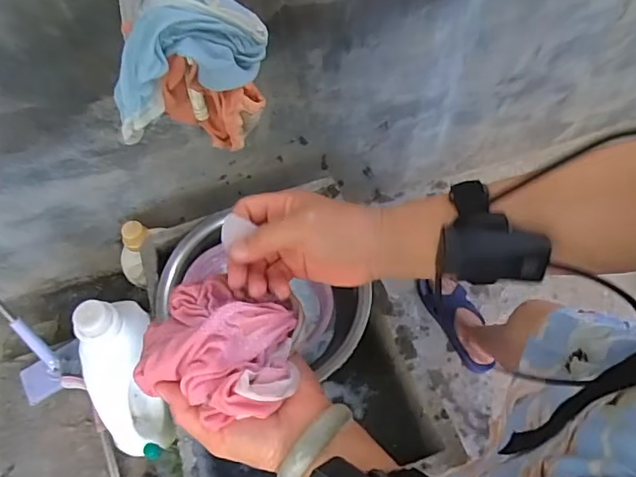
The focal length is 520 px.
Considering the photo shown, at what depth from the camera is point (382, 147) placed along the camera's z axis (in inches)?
53.00

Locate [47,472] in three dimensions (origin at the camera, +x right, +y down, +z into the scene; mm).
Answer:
(-543, 469, 1042)

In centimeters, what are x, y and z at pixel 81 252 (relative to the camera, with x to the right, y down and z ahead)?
(-60.3, 3.5, 130.8)

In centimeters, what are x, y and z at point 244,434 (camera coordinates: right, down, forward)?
(-5.2, 13.7, 36.6)

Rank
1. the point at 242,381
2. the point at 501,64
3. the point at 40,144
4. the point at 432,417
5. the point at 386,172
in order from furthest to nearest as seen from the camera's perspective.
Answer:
1. the point at 386,172
2. the point at 501,64
3. the point at 40,144
4. the point at 432,417
5. the point at 242,381

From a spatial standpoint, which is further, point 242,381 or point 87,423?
point 87,423

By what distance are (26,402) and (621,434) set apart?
116.6 centimetres

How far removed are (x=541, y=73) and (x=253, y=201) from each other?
115.9 centimetres

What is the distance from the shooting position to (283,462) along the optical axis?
36.2cm

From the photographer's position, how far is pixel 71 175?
1.051m

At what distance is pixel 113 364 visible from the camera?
834 mm

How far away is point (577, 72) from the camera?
137.7 centimetres

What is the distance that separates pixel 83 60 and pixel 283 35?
348 mm

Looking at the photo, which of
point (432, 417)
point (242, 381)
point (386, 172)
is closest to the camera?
point (242, 381)

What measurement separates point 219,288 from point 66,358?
0.899 metres

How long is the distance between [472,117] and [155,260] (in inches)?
34.31

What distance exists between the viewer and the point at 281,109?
1.118 m

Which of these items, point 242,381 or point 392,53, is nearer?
point 242,381

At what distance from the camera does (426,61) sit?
1.120 meters

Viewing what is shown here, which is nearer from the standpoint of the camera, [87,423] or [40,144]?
[40,144]

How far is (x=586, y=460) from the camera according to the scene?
0.364 meters

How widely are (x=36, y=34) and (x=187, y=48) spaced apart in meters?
0.435

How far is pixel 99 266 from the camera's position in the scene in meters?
1.389
